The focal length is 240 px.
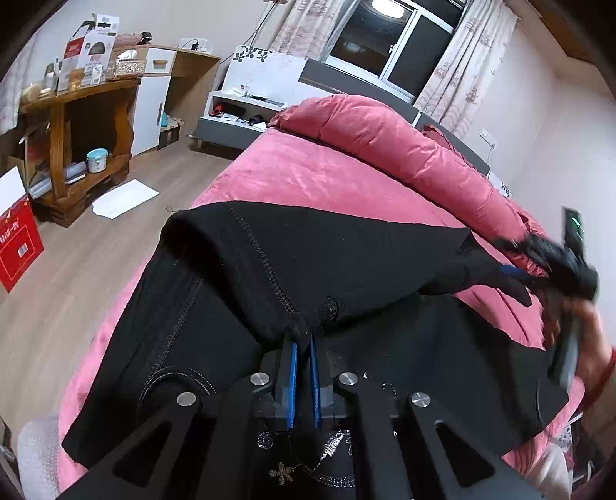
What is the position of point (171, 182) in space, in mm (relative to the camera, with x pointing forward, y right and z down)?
(1075, -708, -461)

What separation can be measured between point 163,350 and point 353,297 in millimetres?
137

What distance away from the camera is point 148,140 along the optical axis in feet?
3.461

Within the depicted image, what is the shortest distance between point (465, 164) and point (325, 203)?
74.9 cm

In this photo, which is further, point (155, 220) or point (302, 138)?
point (155, 220)

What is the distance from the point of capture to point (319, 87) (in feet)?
4.513

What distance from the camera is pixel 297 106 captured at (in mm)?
593

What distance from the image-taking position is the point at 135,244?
28.58 inches

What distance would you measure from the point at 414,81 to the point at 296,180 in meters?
2.023

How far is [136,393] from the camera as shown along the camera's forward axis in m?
0.098

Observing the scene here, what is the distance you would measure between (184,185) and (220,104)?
78.4cm

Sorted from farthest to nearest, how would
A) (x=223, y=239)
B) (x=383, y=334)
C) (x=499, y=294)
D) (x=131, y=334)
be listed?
(x=499, y=294) > (x=383, y=334) > (x=223, y=239) > (x=131, y=334)

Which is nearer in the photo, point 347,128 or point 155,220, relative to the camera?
point 347,128

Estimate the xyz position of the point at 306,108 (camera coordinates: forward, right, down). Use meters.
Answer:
(0.570, 0.012, -0.462)

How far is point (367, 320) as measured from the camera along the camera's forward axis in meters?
0.193

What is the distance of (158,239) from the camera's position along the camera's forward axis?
790mm

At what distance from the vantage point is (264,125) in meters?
1.375
